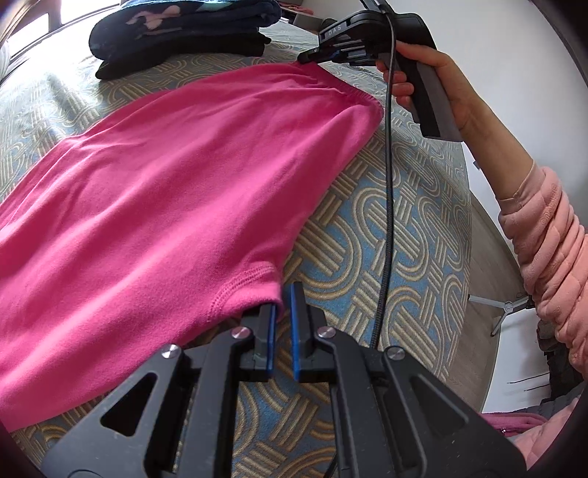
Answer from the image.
> Pick the nearer of the spot at pixel (471, 308) and the spot at pixel (190, 132).
the spot at pixel (190, 132)
> Report the depth difference of the spot at pixel (372, 174) with respect to the spot at pixel (180, 356). Answer in centimeters. No need to be exact.
14 centimeters
> How far is the spot at pixel (244, 92) from me, looking through this camera in centimeters? No need to be exact.
20 centimeters
> The spot at pixel (180, 356) and the spot at pixel (320, 419): distance in centimeters? No need to be exact.
9 centimeters
> Is it more than 6 centimeters from the camera to the spot at pixel (176, 343)? Return a boolean.
true
> So how far away from us is the spot at pixel (320, 419) in this picture in centimeters? No need to be exact.
10 centimeters
